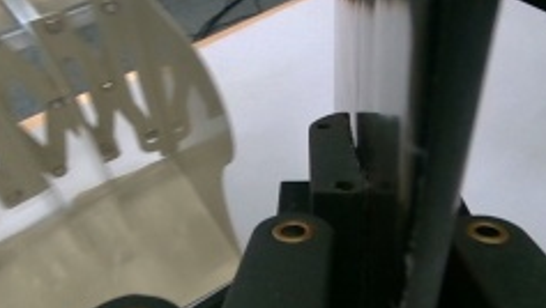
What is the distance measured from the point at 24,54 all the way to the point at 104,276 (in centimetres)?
15.7

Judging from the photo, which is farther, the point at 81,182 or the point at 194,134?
the point at 81,182

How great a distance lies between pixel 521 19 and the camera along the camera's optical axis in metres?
0.573

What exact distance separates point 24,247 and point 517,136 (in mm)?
419

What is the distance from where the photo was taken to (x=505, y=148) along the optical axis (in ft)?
1.415

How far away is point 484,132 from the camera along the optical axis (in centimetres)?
44.7

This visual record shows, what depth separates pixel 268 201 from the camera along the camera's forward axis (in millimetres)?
402

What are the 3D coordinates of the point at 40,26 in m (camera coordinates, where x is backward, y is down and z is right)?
(-0.320, -0.078, -0.140)

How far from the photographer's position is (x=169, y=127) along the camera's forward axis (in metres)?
0.397

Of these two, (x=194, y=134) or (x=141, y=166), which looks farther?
(x=141, y=166)

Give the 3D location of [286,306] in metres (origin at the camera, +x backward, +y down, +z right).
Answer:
(-0.061, 0.019, 0.002)

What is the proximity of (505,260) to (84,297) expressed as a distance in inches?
13.26

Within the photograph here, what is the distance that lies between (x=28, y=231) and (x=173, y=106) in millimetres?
151

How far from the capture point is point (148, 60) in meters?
0.353

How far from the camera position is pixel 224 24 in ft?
5.738

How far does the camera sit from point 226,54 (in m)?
0.539

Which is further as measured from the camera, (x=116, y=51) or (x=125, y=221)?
(x=125, y=221)

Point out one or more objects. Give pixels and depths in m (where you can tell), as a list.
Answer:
- rack (38,129): 0.378 m
- magazine (418,60)
